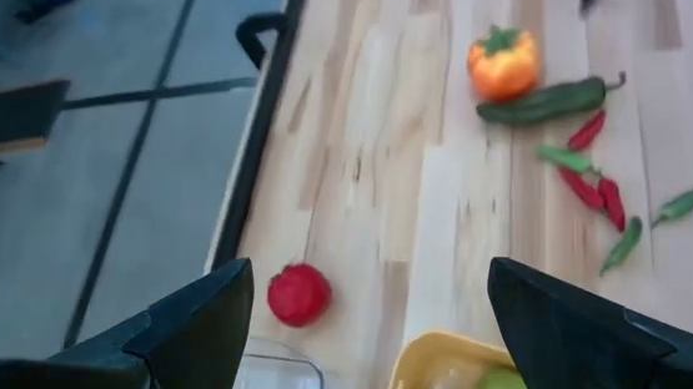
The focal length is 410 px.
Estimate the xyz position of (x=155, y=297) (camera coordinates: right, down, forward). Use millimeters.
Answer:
(-782, 421, 1608)

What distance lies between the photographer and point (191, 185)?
179.3 centimetres

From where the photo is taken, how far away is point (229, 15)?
2236 millimetres

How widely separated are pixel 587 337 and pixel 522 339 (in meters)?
0.022

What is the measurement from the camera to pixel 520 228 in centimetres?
42.4

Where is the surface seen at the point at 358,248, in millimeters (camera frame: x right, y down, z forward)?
(14, 64, 473)

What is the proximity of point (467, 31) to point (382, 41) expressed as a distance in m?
0.118

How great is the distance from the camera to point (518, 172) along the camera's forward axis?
1.473 feet

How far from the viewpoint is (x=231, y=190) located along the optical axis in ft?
1.804

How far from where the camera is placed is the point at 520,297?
0.092 metres

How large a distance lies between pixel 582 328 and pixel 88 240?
2.227m

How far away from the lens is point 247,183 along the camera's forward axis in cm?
55.2

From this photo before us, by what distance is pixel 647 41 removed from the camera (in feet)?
1.522

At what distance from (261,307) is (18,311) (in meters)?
2.059

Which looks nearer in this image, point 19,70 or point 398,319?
point 398,319

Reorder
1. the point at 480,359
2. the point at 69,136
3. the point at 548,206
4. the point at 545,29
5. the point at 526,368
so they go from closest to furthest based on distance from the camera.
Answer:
the point at 526,368 → the point at 480,359 → the point at 548,206 → the point at 545,29 → the point at 69,136

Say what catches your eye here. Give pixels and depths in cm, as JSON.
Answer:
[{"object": "orange pepper", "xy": [503, 60], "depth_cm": 44.1}, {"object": "cucumber", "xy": [548, 100], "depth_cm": 44.2}]

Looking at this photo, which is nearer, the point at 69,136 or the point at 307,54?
the point at 307,54
